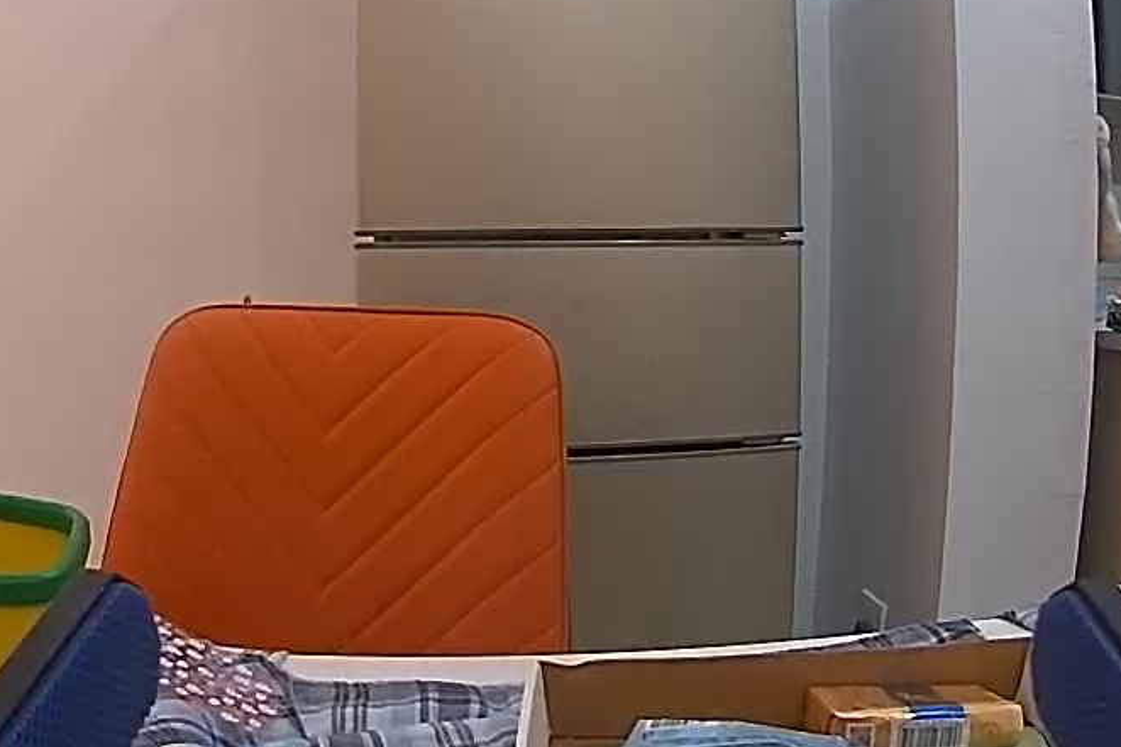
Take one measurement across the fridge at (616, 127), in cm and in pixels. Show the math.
True size ≈ 51.5 cm
Edges: (359, 127), (798, 127)
Apparent size = 798 − 359 = 439 px
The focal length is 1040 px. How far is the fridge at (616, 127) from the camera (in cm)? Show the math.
Depth = focal length × true size ÷ apparent size = 1040 × 51.5 ÷ 439 = 122.0 cm
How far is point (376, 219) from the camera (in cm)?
115.3
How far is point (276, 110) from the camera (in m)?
1.62
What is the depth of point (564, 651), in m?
0.68
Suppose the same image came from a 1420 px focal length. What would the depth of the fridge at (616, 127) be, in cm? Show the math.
Depth = focal length × true size ÷ apparent size = 1420 × 51.5 ÷ 439 = 166.6 cm
